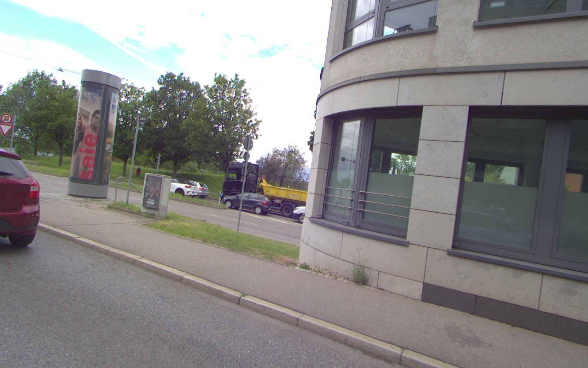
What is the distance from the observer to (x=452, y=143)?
509 cm

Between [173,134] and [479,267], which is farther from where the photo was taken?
[173,134]

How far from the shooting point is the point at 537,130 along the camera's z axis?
6.58 m

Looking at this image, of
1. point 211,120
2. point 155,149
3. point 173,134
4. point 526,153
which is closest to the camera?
point 526,153

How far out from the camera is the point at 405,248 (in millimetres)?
5308

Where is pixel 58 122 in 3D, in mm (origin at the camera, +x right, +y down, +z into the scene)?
(-26618, -6734, 38309)

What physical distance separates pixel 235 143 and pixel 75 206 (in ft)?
73.4

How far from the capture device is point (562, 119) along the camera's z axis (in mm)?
4657

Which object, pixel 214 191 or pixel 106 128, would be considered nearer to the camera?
pixel 106 128

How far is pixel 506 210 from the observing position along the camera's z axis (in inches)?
195

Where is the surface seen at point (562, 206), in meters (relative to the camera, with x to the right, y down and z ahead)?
(3.43, 0.27, 4.63)

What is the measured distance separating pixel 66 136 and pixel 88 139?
115 ft

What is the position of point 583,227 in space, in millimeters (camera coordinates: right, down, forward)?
(3624, 525, 4544)

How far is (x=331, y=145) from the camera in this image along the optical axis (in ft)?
23.2

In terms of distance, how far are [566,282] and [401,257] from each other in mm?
1947

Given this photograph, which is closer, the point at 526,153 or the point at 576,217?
the point at 576,217

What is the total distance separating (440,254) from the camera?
5.07 m

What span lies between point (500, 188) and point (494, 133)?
3.03 meters

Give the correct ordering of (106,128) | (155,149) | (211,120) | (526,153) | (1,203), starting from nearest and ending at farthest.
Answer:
(1,203)
(526,153)
(106,128)
(211,120)
(155,149)

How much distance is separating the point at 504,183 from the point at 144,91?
3870 cm

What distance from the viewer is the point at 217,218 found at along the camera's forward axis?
65.5 ft

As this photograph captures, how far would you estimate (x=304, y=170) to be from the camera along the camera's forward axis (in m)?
41.1

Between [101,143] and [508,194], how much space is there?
44.7ft
